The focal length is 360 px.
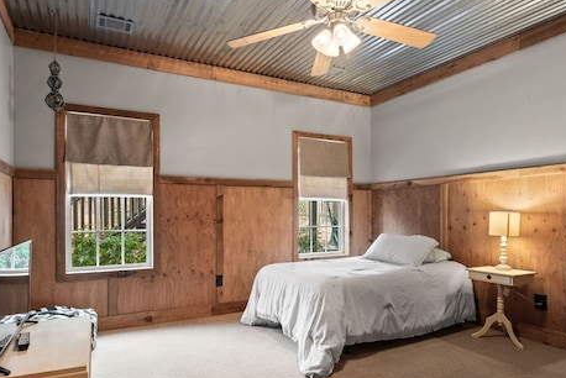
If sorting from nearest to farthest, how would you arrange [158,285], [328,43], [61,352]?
1. [61,352]
2. [328,43]
3. [158,285]

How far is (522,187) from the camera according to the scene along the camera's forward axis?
13.0 ft

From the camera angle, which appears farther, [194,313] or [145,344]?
[194,313]

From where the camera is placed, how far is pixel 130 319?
12.4 feet

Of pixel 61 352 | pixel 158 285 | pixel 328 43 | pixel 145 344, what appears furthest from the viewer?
pixel 158 285

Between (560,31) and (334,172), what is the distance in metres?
2.79

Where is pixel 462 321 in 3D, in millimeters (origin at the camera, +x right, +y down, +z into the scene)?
(1890, 1422, 4017)

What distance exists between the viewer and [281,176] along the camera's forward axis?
4.95 m

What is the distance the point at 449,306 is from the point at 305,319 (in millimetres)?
1677

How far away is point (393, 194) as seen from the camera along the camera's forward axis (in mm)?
5433

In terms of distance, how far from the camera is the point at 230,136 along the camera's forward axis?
4.60 m

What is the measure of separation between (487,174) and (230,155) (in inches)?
116

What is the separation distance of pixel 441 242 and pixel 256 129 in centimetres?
273

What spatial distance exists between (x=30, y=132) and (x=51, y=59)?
2.60 ft

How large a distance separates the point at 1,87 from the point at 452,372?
4.43m

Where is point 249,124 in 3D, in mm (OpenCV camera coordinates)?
(-466, -848, 4747)

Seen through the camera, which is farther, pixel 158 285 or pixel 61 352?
pixel 158 285

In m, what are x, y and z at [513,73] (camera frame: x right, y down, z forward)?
(2.41, -1.22, 4.14)

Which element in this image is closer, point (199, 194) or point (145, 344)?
point (145, 344)

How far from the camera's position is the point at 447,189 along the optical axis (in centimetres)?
467

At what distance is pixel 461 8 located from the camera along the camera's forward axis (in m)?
3.47

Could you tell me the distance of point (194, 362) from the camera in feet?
9.51

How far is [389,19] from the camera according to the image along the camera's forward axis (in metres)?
3.59
